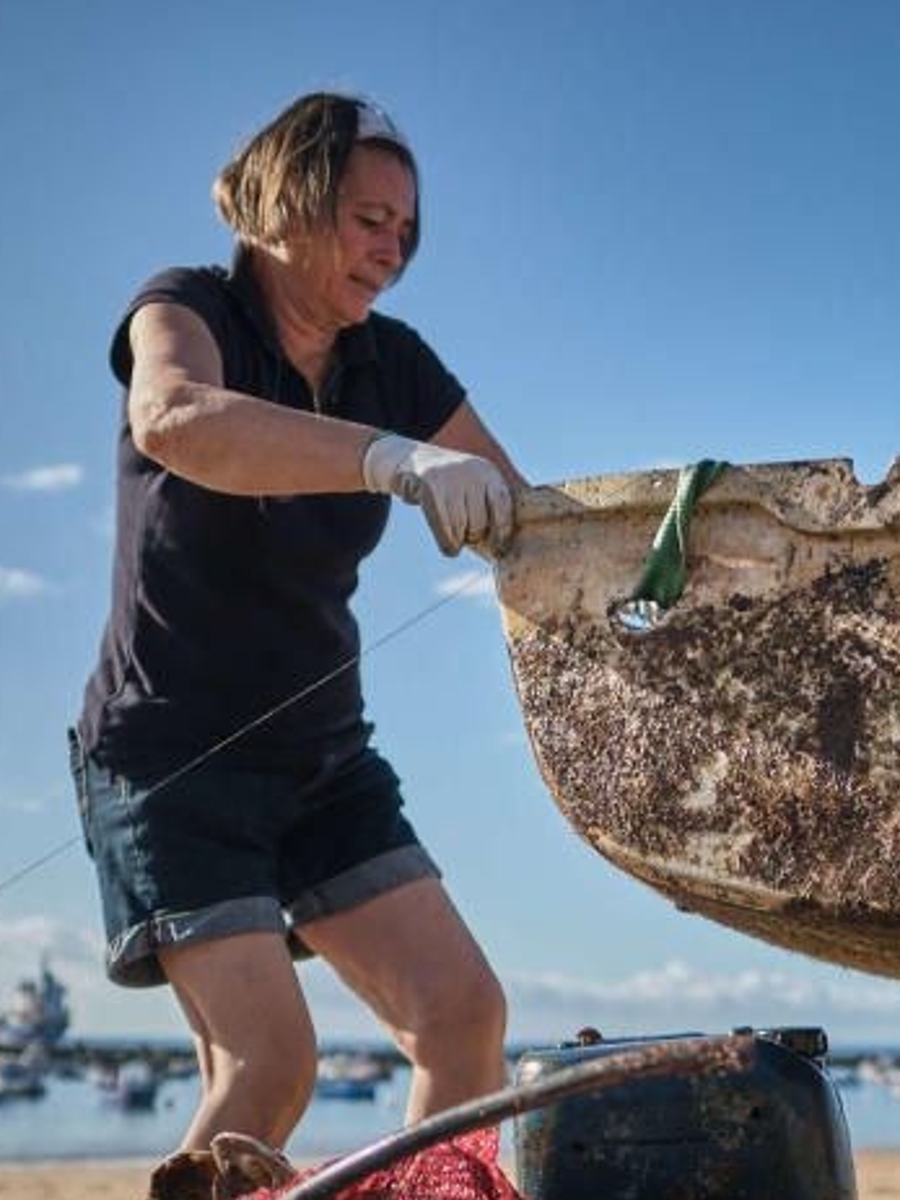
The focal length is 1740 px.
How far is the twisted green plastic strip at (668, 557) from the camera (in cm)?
217.4
